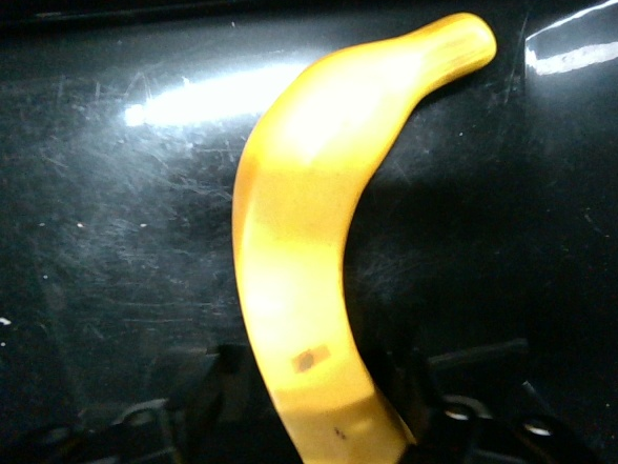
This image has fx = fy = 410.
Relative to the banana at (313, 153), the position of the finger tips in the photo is lower.
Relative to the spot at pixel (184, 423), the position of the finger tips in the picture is higher.
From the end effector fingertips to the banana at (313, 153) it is 0.094 m.
